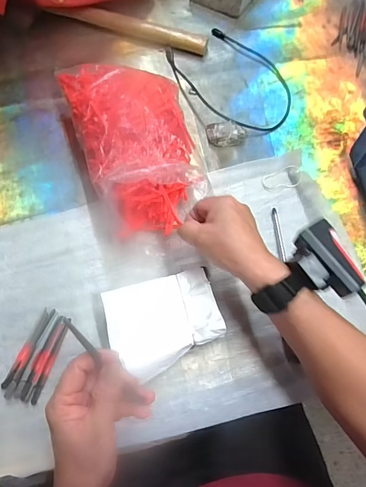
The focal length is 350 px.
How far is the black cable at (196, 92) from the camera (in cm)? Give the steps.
Edges: (166, 49), (285, 121)
True span ≈ 22.0 cm
Apparent span = √((285 − 166)² + (121 − 49)²) = 139 px
Depth = focal length × true span / apparent span = 350 × 22.0 / 139 = 55.4 cm
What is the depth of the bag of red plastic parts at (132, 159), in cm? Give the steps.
Edges: (112, 66), (167, 234)
True span ≈ 22.9 cm
Apparent span = √((167 − 112)² + (234 − 66)²) = 177 px
Depth = focal length × true span / apparent span = 350 × 22.9 / 177 = 45.3 cm
